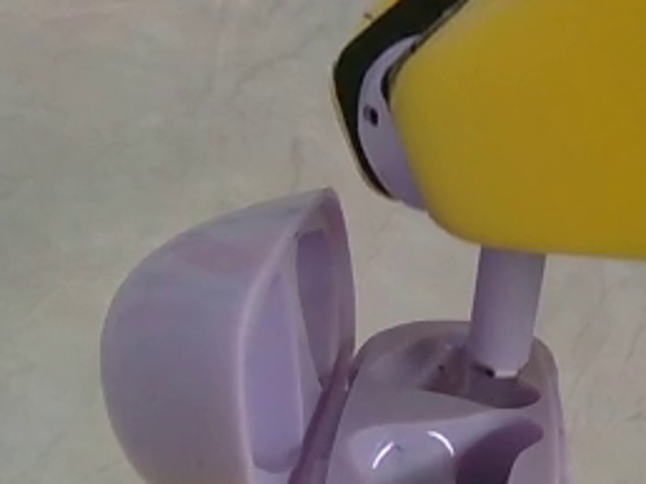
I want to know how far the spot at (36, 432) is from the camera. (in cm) 38.3 centimeters
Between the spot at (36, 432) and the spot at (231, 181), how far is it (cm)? 17.7 centimeters
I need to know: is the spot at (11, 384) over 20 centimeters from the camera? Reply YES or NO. YES
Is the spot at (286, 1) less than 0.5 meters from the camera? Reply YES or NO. NO
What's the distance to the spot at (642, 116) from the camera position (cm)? 6.8 centimeters
